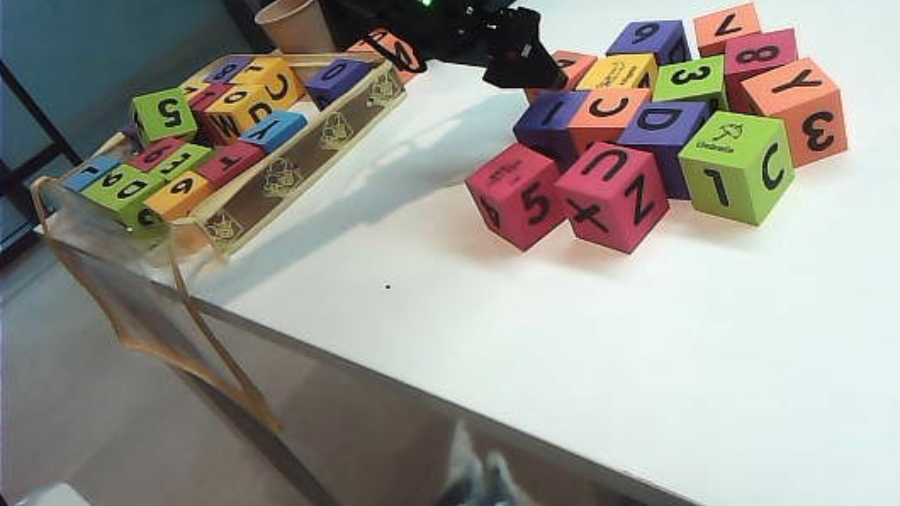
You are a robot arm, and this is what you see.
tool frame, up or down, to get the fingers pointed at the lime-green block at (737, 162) Down
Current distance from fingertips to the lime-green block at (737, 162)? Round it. Approx. 41cm
